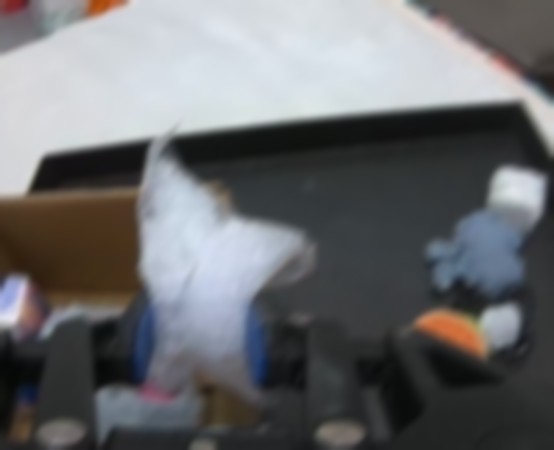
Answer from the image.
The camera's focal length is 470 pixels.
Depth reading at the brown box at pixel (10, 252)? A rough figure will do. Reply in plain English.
I'd say 24 cm.
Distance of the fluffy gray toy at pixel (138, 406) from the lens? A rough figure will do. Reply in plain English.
19 cm from the camera.
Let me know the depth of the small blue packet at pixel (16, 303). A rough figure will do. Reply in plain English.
Maybe 21 cm.
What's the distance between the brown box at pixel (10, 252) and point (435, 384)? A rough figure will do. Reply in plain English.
About 24 cm, straight-line.
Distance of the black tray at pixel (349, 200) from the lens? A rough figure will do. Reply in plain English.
32 cm, roughly.
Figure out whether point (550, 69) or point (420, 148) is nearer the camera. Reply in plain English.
That would be point (420, 148).
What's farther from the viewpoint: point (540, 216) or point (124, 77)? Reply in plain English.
That would be point (124, 77).
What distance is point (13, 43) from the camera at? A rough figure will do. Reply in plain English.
137 cm from the camera.
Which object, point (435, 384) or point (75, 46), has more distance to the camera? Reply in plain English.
I'd go with point (75, 46).
